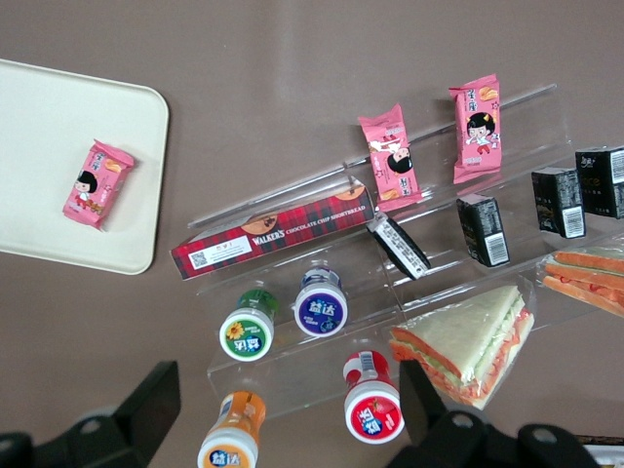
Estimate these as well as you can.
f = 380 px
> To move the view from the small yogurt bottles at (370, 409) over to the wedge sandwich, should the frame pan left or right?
right
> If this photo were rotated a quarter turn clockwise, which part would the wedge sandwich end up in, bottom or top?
bottom
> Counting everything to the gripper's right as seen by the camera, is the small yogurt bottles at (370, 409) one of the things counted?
yes
